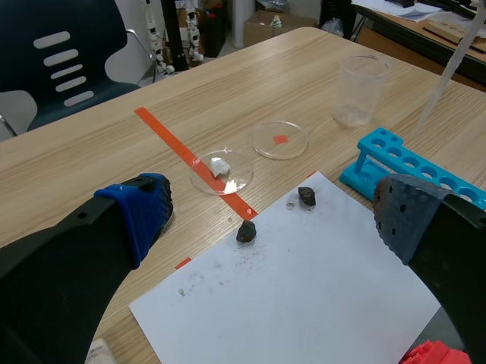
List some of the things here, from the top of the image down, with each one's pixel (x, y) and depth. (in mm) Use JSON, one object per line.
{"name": "cardboard box", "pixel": [257, 29], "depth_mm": 2207}
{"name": "cardboard box", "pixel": [452, 32], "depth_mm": 829}
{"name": "dark green chair", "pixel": [57, 52], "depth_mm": 933}
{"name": "clear plastic cup", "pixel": [362, 77], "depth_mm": 440}
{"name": "clear petri dish", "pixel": [279, 140], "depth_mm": 485}
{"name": "blue test tube rack", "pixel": [382, 151], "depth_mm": 356}
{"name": "white rock", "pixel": [219, 167], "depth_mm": 433}
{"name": "clear petri dish", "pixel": [241, 174], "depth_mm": 433}
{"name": "black rock", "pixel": [306, 195], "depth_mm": 386}
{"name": "black rock", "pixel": [247, 232], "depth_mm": 353}
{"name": "white paper sheet", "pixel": [320, 284], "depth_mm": 324}

